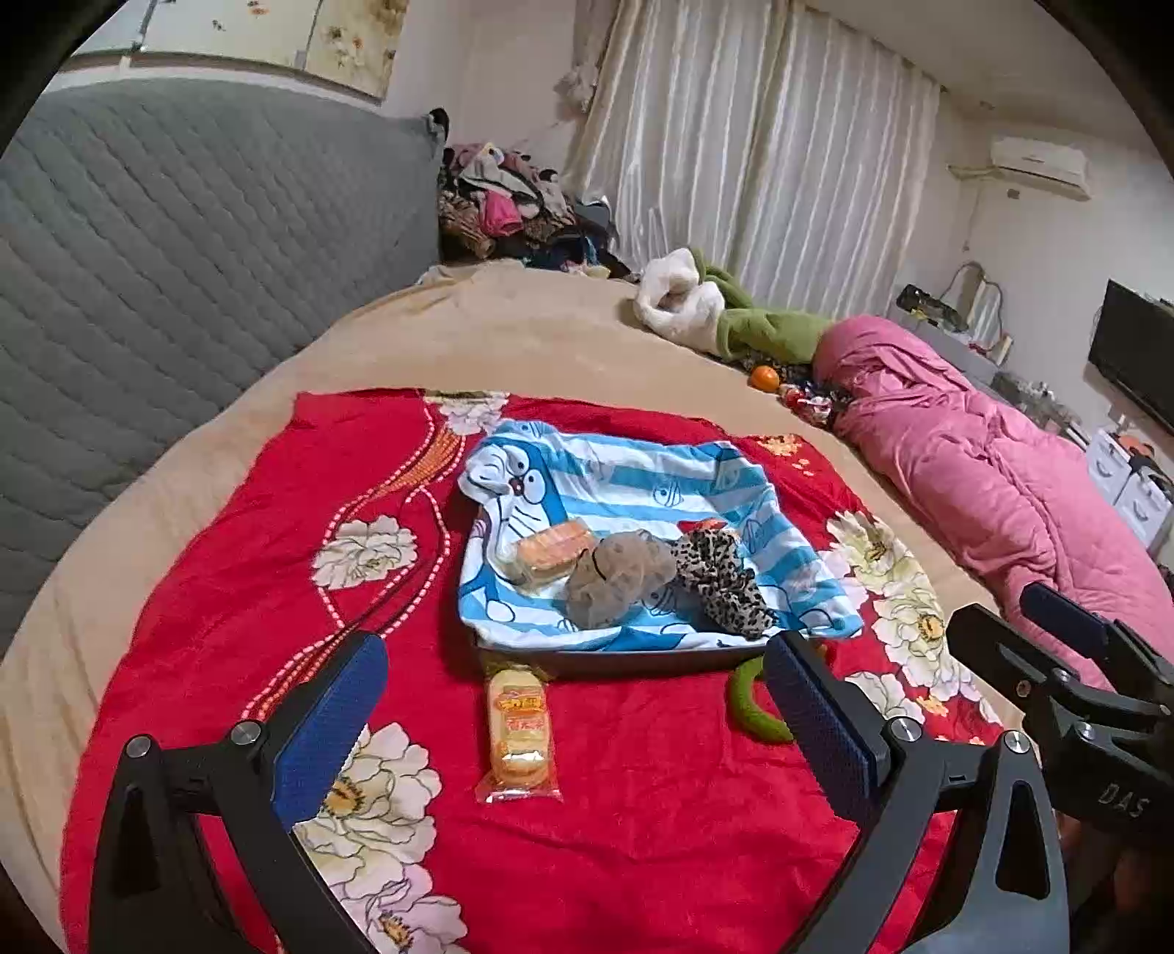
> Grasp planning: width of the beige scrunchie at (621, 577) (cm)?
6
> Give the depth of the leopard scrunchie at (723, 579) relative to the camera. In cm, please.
37
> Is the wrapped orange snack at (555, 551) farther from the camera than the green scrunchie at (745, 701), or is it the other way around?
wrapped orange snack
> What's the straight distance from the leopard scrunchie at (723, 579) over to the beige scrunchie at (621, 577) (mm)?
98
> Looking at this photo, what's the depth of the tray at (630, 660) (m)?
0.32
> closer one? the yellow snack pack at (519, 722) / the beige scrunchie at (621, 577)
yellow snack pack
